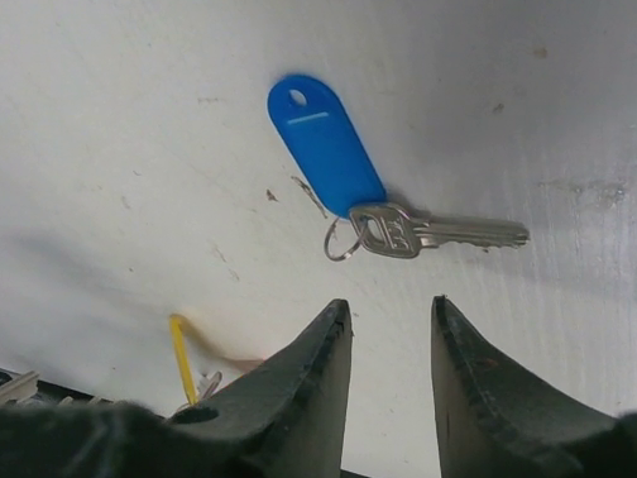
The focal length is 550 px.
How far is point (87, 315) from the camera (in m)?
0.332
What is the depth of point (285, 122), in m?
0.152
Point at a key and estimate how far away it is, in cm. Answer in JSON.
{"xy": [396, 233], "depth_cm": 16.9}
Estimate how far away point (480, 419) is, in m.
0.069
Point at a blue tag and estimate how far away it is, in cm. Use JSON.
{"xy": [306, 110], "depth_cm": 14.6}
